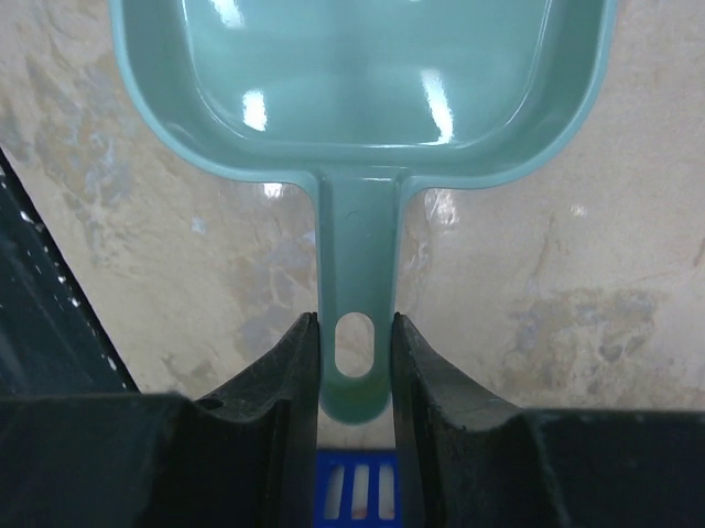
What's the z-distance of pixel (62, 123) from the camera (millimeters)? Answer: 179
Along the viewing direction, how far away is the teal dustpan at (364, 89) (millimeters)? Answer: 143
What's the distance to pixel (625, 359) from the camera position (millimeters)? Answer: 248
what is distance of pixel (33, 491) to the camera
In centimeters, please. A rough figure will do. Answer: 3
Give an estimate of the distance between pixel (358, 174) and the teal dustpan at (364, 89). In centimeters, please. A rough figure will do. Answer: 3
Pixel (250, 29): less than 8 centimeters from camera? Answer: nope
